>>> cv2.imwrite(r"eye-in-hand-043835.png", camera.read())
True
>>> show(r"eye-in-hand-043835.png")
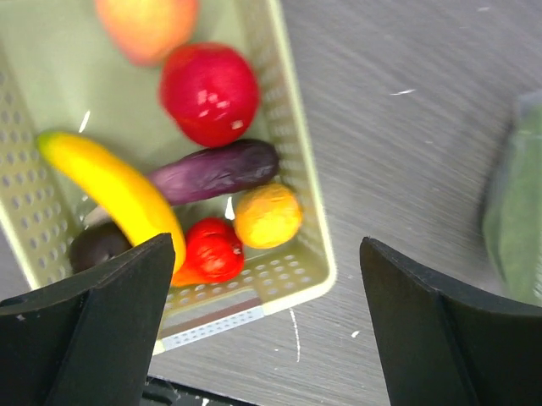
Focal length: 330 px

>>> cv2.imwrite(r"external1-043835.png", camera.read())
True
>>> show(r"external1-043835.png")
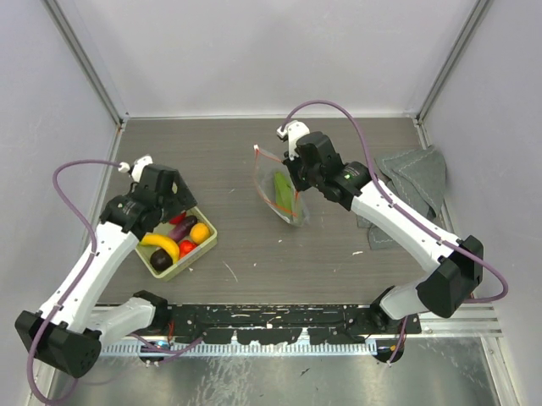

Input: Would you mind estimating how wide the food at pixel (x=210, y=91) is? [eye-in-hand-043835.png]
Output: Just about 7.5 cm.
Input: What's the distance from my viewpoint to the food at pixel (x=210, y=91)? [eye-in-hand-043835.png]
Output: About 22.6 cm.
